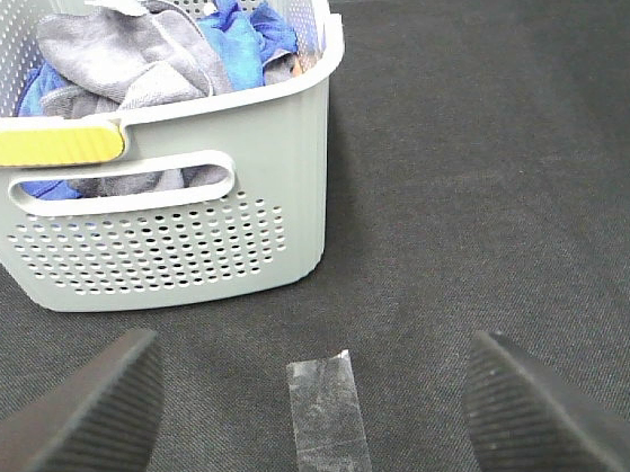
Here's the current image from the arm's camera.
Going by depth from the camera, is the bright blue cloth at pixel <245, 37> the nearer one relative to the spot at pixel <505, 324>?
No
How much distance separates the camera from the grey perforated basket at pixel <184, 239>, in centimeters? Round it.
36
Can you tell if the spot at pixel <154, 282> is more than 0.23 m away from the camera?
Yes
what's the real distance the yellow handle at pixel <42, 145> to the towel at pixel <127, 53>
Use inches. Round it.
8
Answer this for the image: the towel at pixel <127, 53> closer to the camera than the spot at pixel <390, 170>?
Yes
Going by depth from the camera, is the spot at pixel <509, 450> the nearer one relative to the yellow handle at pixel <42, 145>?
Yes
